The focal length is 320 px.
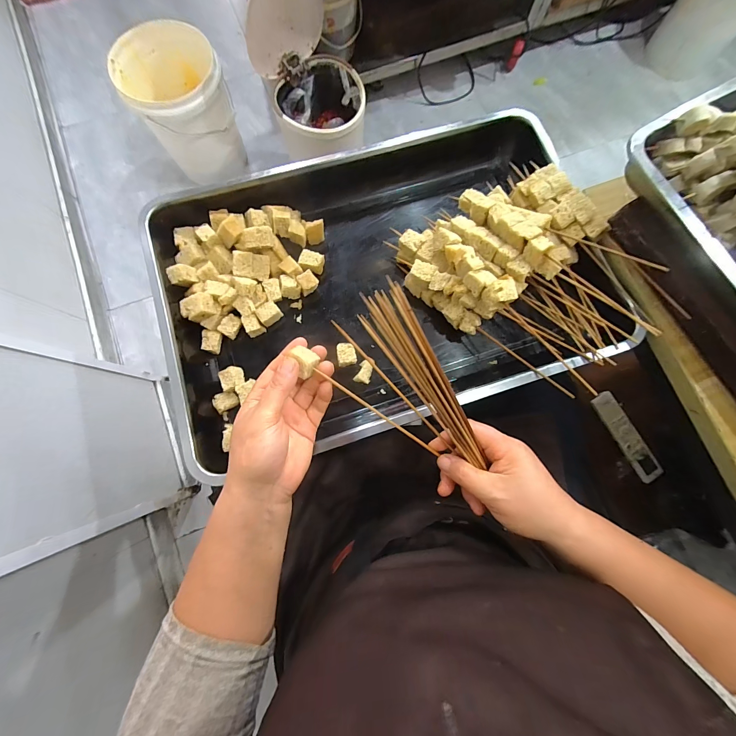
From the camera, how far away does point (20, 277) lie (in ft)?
2.750

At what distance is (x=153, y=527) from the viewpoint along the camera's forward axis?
0.911m

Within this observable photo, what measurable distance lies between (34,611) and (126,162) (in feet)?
4.589

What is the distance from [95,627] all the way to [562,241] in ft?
3.735

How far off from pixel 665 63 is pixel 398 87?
1.082 m

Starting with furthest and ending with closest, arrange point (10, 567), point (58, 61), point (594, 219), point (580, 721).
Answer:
1. point (58, 61)
2. point (10, 567)
3. point (594, 219)
4. point (580, 721)

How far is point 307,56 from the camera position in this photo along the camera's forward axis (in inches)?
35.08

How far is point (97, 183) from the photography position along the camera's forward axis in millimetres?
1180

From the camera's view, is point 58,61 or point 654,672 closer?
point 654,672

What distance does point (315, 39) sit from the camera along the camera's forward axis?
34.48 inches

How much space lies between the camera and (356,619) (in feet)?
0.812

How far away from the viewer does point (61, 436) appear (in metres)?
0.599

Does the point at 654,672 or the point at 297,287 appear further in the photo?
the point at 297,287

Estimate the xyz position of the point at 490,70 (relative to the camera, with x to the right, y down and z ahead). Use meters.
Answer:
(0.509, -1.233, 1.324)

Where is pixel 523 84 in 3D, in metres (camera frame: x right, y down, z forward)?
(0.631, -1.152, 1.298)

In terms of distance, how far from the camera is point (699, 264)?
35.1 cm

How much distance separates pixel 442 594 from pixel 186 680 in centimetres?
20.7

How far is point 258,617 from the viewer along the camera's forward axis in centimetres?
28.1

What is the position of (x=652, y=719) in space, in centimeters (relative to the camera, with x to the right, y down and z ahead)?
(14.3, 17.6, 16.0)

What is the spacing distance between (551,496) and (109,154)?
1.712 m

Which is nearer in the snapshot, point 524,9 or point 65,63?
point 524,9

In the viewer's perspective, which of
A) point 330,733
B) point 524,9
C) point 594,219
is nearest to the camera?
point 330,733

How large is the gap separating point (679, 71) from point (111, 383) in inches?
92.30
